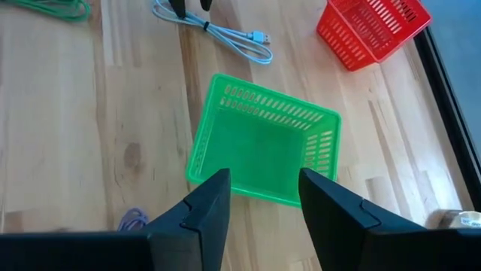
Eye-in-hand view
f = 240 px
TCP to the green basket located at 262,143 along tool axis = 0.183 metres
